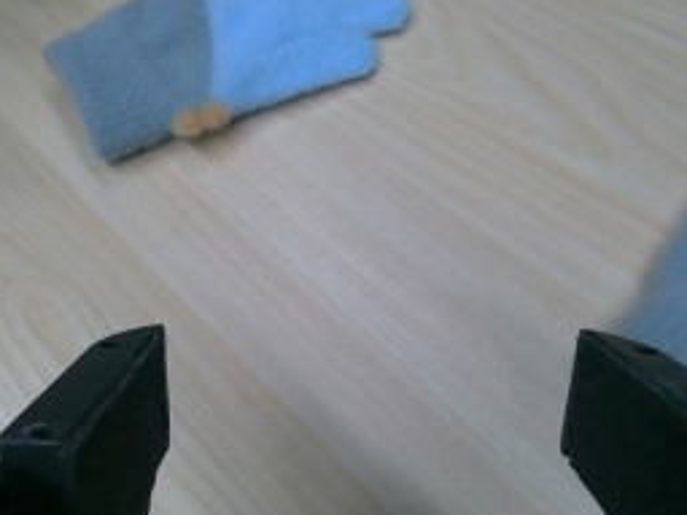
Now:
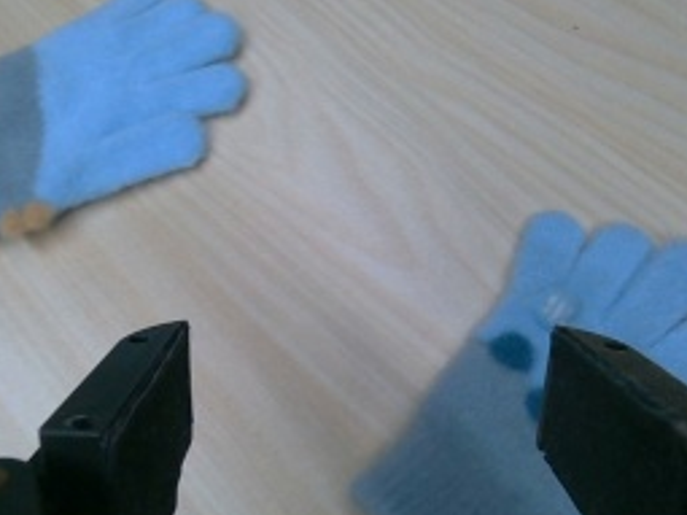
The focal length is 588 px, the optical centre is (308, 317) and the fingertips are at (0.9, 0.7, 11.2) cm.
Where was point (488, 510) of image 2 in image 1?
out of view
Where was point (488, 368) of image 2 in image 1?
out of view
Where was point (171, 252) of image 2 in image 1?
[351, 152]
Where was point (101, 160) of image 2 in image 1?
[274, 67]
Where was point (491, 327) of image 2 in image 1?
out of view
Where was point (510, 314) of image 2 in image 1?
out of view
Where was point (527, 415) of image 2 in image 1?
out of view
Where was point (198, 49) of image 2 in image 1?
out of view
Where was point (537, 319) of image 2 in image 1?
out of view
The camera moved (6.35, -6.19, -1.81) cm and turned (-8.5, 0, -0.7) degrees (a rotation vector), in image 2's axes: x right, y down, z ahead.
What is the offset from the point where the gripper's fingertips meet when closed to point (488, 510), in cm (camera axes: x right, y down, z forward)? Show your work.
Same point in image 1: out of view, so can't triangulate
Depth: about 16.1 cm
Right of the camera = (x - centre x) * depth / focal length = (488 - 308) * 16.1 / 588 = 4.9 cm
Down from the camera = (y - centre y) * depth / focal length = (510 - 317) * 16.1 / 588 = 5.3 cm
Offset = (right, down, depth) - fingertips = (4.9, 5.3, 16.1) - (0.9, 0.7, 11.2) = (4.0, 4.6, 4.9) cm
Is that point where the fingertips would close? no
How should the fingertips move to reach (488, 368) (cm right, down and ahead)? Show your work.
Same point in image 1: out of view, so can't triangulate
Depth: about 17.4 cm
Right of the camera = (x - centre x) * depth / focal length = (488 - 308) * 17.4 / 588 = 5.3 cm
Down from the camera = (y - centre y) * depth / focal length = (368 - 317) * 17.4 / 588 = 1.5 cm
Offset = (right, down, depth) - fingertips = (5.3, 1.5, 17.4) - (0.9, 0.7, 11.2) = (4.4, 0.8, 6.2) cm
Is that point where the fingertips would close? no
